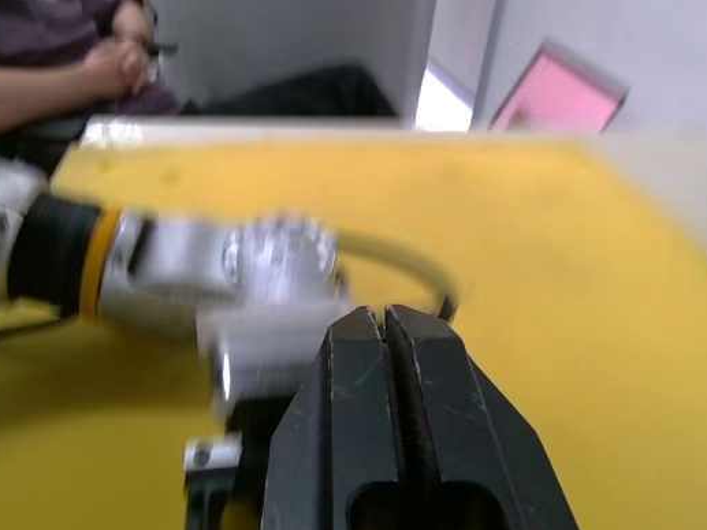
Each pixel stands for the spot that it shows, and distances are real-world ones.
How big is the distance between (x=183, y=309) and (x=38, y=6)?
1.005m

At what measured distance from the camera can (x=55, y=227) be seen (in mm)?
225

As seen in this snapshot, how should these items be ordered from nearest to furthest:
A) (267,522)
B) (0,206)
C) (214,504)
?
(267,522) < (214,504) < (0,206)

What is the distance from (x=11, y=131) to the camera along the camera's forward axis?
33.68 inches

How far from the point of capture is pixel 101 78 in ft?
2.958

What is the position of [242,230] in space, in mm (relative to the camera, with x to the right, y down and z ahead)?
(-51, -16, 249)

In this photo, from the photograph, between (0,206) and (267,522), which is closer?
(267,522)

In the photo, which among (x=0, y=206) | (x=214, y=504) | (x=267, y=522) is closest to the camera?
(x=267, y=522)

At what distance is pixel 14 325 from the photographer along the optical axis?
0.928 feet

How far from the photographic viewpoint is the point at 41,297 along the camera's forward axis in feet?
0.746

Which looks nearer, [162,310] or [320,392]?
[320,392]

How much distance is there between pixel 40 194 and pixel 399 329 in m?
0.214

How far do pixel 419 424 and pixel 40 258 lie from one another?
0.211 meters

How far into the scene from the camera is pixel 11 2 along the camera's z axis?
0.929 m

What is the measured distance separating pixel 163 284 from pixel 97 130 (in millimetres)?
359

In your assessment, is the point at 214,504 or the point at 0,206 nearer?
the point at 214,504

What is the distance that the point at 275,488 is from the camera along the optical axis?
59 mm

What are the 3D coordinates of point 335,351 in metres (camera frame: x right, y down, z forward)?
(-0.002, 0.012, 0.074)

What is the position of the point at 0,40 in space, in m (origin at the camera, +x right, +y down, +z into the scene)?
(-0.612, -0.390, 0.909)

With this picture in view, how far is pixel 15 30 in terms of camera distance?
36.45 inches

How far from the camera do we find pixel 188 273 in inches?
9.14

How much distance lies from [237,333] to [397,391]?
0.254ft

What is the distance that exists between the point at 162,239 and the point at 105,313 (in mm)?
41
